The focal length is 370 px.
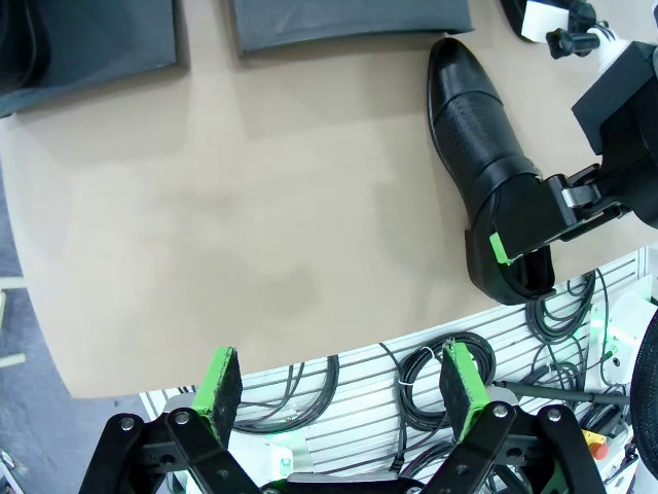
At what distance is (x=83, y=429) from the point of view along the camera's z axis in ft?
4.027

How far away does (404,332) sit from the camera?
390mm

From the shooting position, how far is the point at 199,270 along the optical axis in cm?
34.6

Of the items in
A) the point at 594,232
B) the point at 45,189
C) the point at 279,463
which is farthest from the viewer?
the point at 279,463

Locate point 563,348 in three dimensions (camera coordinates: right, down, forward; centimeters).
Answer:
(46.3, 19.3, 61.0)

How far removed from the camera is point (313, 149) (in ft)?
1.131

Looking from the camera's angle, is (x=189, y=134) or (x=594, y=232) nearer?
(x=189, y=134)

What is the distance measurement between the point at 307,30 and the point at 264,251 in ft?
0.672

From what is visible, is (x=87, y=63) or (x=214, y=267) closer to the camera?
(x=87, y=63)

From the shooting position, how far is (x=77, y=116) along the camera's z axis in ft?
0.987

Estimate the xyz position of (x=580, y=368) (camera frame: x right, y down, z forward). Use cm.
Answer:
(53.0, 25.0, 62.6)

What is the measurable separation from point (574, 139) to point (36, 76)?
0.596 metres

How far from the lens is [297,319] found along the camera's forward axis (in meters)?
0.369

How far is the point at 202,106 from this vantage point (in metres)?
0.322

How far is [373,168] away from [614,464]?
894 mm

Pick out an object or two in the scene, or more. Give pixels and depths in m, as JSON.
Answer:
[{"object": "stand", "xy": [350, 21], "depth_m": 0.270}]

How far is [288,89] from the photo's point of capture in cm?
33.2

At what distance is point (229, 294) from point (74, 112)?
252mm
